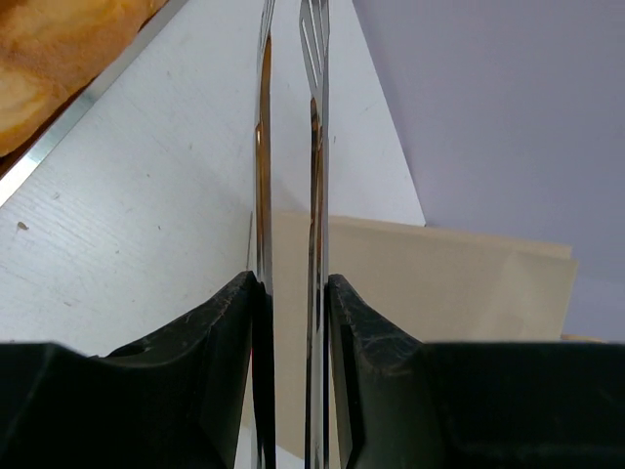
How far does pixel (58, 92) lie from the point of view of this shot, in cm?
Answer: 23.1 centimetres
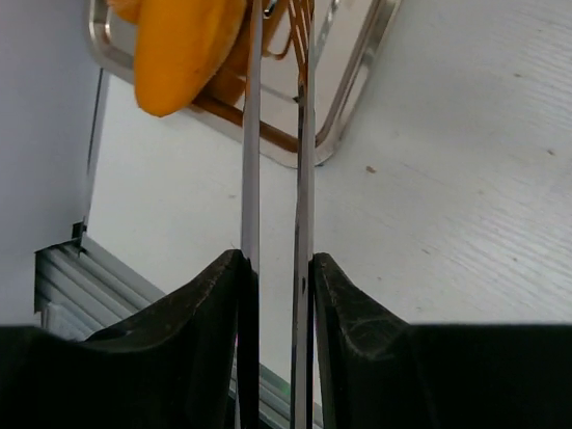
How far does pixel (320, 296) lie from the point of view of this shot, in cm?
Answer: 10.0 centimetres
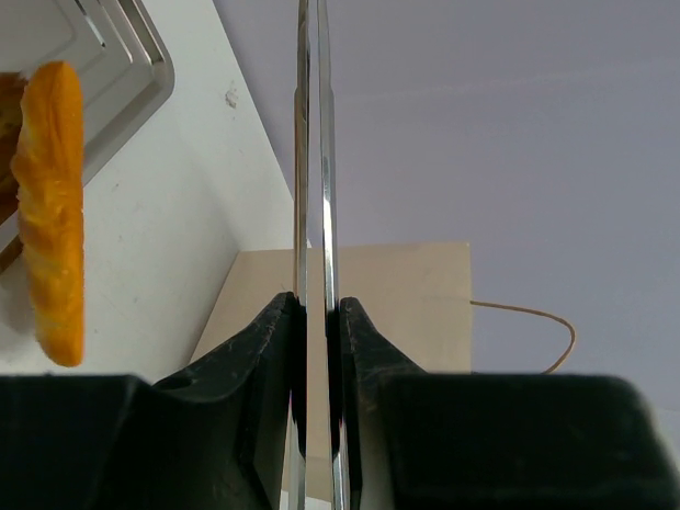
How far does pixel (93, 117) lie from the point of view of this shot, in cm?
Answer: 37.7 centimetres
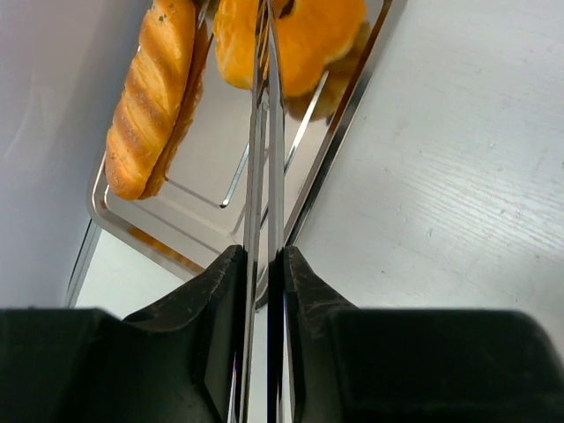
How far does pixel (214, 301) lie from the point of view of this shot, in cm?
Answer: 9.2 centimetres
